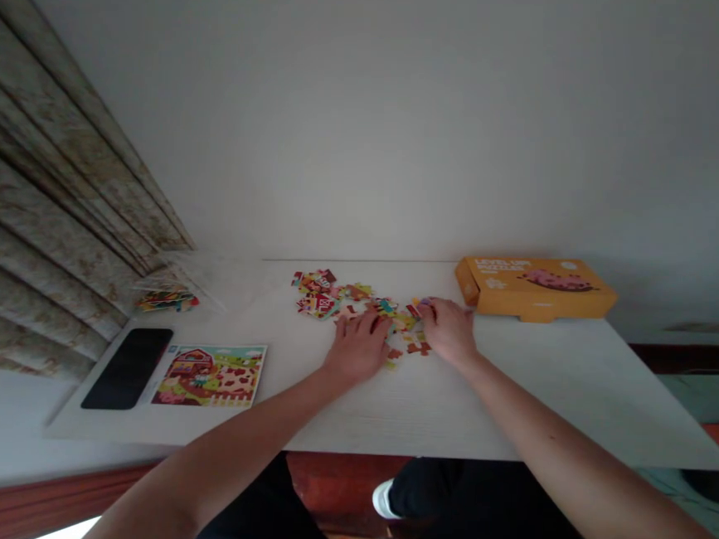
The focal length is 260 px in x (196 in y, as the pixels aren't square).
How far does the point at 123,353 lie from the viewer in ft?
1.32

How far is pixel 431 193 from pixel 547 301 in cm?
38.4

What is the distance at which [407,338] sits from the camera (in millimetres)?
468

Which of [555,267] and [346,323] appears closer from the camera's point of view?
[346,323]

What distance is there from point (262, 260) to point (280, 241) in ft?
0.25

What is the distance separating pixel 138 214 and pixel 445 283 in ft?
2.14

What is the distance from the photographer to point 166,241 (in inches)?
20.28

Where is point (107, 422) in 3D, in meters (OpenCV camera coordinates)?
(-0.364, 0.296, 0.318)

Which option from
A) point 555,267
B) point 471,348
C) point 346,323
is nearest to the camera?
point 471,348

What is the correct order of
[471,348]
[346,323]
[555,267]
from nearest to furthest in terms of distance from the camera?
[471,348], [346,323], [555,267]

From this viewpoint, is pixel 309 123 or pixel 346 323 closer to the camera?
pixel 346 323

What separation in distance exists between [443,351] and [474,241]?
0.39 metres

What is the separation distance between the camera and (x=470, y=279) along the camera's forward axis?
1.739 feet

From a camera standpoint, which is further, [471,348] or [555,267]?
[555,267]

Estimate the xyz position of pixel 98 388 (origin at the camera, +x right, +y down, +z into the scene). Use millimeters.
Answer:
(-420, 256, 355)

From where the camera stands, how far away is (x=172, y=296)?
471 millimetres

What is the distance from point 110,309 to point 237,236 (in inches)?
11.86

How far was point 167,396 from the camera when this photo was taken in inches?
13.80

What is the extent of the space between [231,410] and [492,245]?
70.0 centimetres

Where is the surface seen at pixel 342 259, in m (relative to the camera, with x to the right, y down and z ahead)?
(-0.044, -0.029, 0.605)

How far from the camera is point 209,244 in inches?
21.92

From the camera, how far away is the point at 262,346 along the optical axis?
0.42m

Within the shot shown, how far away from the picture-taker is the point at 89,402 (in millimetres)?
333
